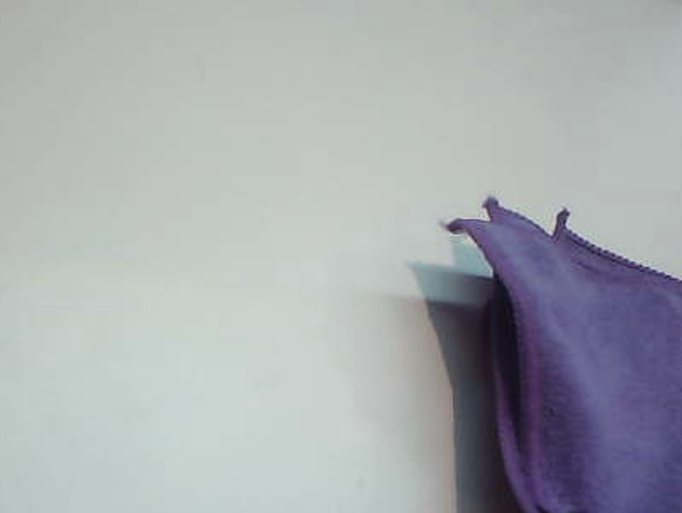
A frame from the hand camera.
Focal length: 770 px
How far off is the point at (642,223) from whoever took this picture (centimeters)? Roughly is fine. 36 cm.
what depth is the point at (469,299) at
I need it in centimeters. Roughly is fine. 29 cm.
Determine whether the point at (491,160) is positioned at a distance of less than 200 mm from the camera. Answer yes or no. No.
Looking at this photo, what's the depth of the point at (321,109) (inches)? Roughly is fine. 13 in.
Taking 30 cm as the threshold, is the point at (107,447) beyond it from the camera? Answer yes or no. No.
